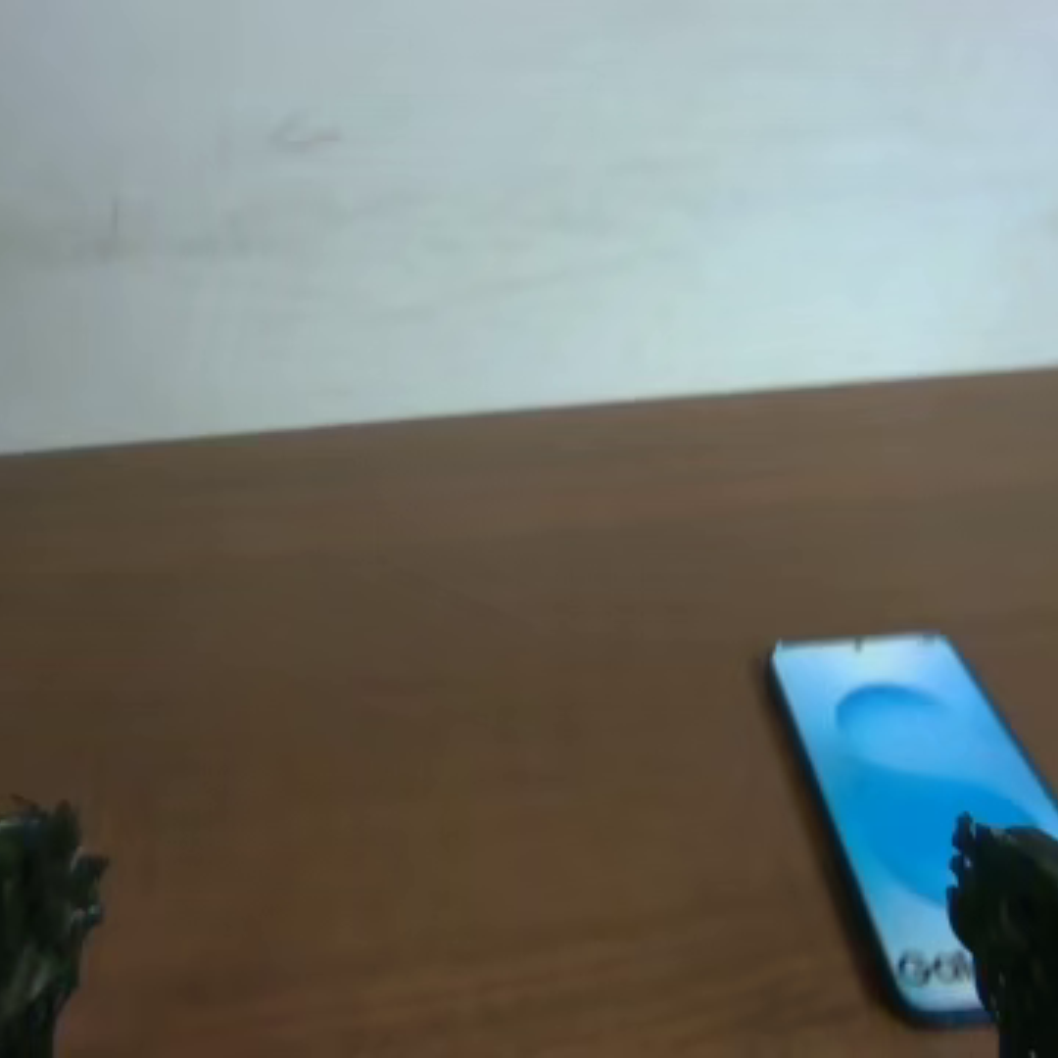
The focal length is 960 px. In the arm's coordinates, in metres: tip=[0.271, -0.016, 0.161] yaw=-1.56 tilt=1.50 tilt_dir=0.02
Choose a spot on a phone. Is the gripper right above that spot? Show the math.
Phone: pixel (915, 759)
Where the gripper would land: below the image
Offset right in the image ≈ 0.121 m
Offset up in the image ≈ 0.183 m
Image right, in the arm's axes = (cos(yaw), sin(yaw)) = (cos(-1.56), sin(-1.56)) = (0.011, -1.000)
Image up, in the arm's axes = (-sin(yaw), cos(yaw)) = (1.000, 0.011)
Move = offset right × image right + offset up × image up = 0.121 × (0.011, -1.000) + 0.183 × (1.000, 0.011) = (0.184, -0.119) m
Target = tip + move = (0.271, -0.016) + (0.184, -0.119) = (0.455, -0.135) m
Length of the move = √(0.184² + (-0.119)²) = 0.219 m
Lined up (within 0.02 m)? 0.219 ≥ 0.02, so no
